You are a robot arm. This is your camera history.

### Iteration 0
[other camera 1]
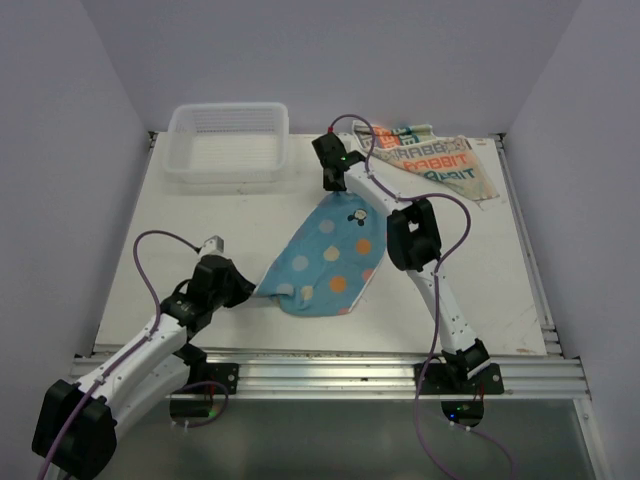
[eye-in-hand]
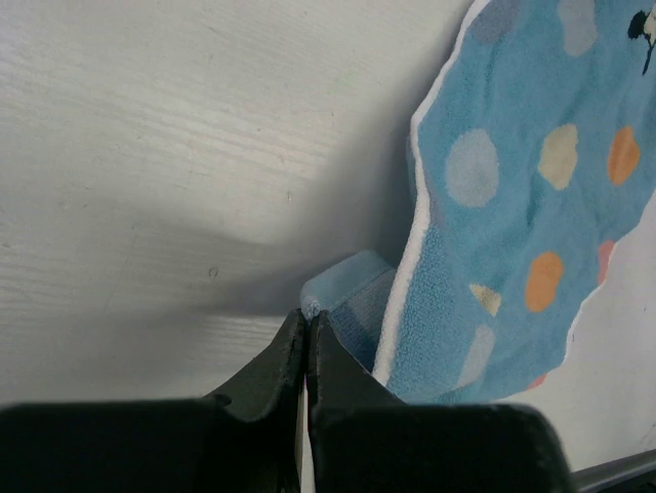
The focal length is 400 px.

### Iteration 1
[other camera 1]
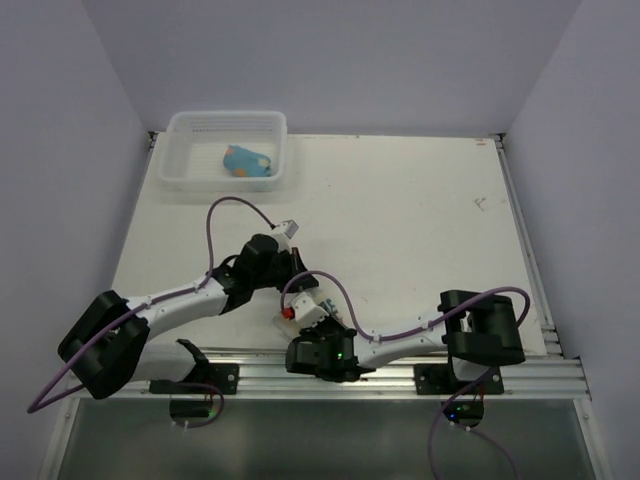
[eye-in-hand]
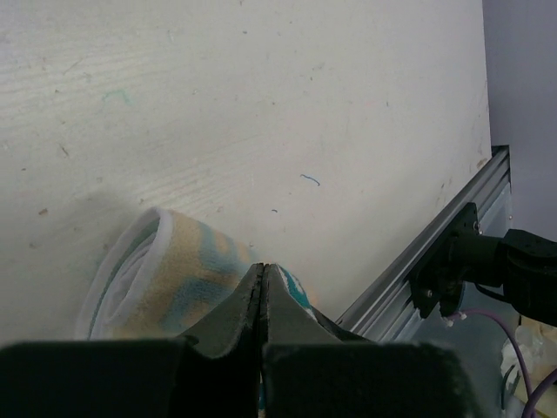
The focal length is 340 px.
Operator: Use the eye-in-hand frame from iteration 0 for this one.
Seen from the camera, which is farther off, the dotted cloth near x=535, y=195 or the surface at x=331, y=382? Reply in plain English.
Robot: The dotted cloth near x=535, y=195 is farther.
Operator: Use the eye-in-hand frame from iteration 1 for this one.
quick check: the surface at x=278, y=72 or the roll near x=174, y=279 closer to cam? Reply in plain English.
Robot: The roll near x=174, y=279 is closer to the camera.
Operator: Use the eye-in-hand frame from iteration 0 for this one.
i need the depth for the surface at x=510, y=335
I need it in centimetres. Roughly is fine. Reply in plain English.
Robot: 27 cm, roughly.
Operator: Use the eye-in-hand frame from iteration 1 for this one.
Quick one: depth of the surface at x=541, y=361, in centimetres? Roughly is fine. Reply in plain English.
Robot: About 76 cm.
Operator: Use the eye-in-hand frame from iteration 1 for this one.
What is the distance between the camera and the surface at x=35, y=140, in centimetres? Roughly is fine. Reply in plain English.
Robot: It's 15 cm away.
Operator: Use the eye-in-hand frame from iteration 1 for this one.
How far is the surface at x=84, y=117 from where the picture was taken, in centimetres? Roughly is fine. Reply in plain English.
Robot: Approximately 16 cm.
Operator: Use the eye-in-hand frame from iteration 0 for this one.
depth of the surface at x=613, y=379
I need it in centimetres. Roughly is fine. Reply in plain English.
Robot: Somewhere near 39 cm.
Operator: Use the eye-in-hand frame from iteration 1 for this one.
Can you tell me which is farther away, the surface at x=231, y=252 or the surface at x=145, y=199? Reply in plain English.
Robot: The surface at x=145, y=199 lies farther out.
